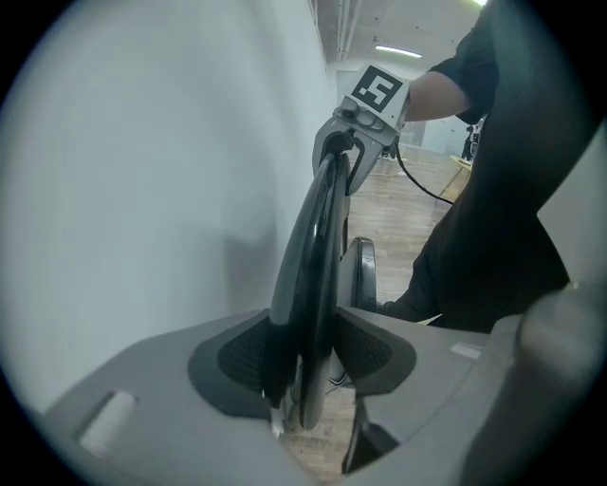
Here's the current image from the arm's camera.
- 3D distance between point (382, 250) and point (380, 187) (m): 1.24
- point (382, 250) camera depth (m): 1.20
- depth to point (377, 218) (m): 1.48
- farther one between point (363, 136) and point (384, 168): point (384, 168)
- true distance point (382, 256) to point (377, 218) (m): 0.52
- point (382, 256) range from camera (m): 1.15
